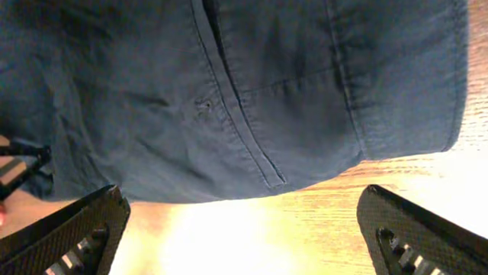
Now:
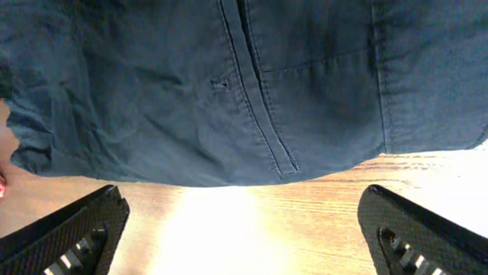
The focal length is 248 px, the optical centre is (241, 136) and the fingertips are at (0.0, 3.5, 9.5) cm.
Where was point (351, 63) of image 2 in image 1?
[320, 81]
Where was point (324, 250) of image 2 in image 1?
[321, 257]
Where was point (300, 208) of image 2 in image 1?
[294, 218]
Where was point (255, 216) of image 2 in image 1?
[252, 228]
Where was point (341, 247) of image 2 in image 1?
[337, 253]
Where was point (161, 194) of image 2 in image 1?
[158, 212]
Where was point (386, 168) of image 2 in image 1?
[371, 173]
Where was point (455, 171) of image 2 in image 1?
[438, 172]
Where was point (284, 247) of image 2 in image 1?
[282, 257]
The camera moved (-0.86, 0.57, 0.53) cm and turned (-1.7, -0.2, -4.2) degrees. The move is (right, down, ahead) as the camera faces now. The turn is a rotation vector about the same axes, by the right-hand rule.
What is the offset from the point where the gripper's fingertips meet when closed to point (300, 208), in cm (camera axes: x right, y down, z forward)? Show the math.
Same point in image 1: (294, 218)
Lens distortion: small
With the camera's turn undone = (294, 218) rotated by (1.7, 0.2, 4.2) degrees = (289, 214)
Parallax in x = 289 - 300 = -11 px
Pixels from centre = 289 - 241 = 48 px
Depth = (focal length * move right - pixels from centre * move ahead) / parallax = (248 * (-0.86) - 48 * 0.53) / (-11) = (-213.28 - 25.44) / (-11) = -238.72 / (-11) = 21.7 cm
Right of the camera = (x - centre x) * depth / focal length = (300 - 241) * 21.7 / 248 = 5.2 cm
Down from the camera = (y - centre y) * depth / focal length = (208 - 136) * 21.7 / 248 = 6.3 cm
Offset = (right, down, depth) - fingertips = (5.2, 6.3, 21.7) - (0.0, 3.5, 9.5) = (5.2, 2.8, 12.2) cm
If I closed now, would that point be between the fingertips? no
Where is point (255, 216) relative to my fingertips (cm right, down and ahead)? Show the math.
Same point in image 1: (252, 228)
Lens distortion: small
With the camera's turn undone = (252, 228) rotated by (1.7, 0.2, 4.2) degrees = (246, 220)
Parallax in x = 246 - 255 = -9 px, too small to triangulate
Depth: about 24.6 cm
Right of the camera = (x - centre x) * depth / focal length = (255 - 241) * 24.6 / 248 = 1.4 cm
Down from the camera = (y - centre y) * depth / focal length = (216 - 136) * 24.6 / 248 = 7.9 cm
Offset = (right, down, depth) - fingertips = (1.4, 7.9, 24.6) - (0.0, 3.5, 9.5) = (1.4, 4.4, 15.1) cm
If I closed now, would that point be between the fingertips? no
